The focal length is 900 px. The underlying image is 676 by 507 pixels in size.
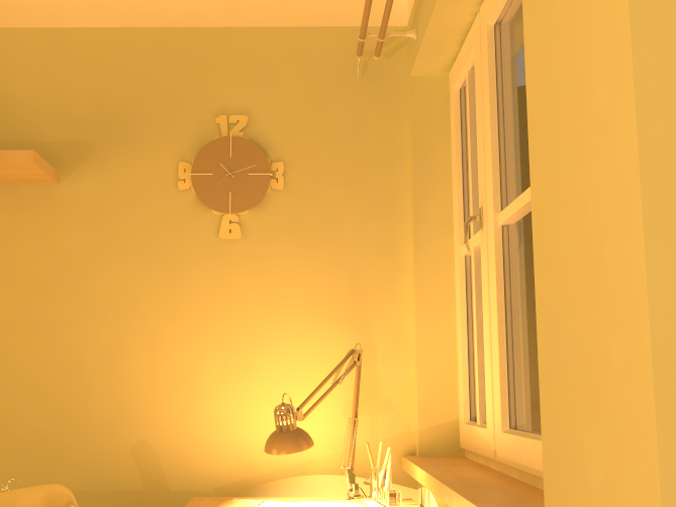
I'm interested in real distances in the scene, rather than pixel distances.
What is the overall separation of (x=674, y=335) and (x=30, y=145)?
2516mm

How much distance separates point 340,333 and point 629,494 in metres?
1.95

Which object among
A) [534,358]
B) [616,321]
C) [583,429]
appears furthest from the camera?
[534,358]

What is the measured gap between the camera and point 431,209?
299 cm

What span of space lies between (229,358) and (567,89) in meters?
1.89

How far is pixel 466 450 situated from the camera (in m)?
2.85

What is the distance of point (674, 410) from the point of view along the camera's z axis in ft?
3.19

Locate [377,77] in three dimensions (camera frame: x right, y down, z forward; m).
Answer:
(0.14, -0.61, 3.10)

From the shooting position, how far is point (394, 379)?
2.95 m

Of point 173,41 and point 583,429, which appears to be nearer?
point 583,429

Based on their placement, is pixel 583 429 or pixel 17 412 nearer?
pixel 583 429

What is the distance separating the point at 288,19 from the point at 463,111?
0.71 m

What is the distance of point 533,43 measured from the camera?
1.46 metres

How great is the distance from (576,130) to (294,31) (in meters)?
2.03

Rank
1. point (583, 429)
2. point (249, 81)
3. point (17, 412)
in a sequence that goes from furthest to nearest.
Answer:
point (249, 81)
point (17, 412)
point (583, 429)

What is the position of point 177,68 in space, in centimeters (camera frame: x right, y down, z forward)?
(-56, -64, 308)

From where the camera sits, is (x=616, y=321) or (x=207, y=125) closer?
(x=616, y=321)

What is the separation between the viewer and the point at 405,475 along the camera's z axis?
9.54ft

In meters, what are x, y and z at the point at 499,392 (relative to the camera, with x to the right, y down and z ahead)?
(0.40, 0.35, 2.28)

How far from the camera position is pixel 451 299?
9.66 ft

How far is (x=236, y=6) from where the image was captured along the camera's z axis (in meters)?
3.12

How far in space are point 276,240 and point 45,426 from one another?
3.17ft

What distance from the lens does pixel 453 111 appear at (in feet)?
9.66
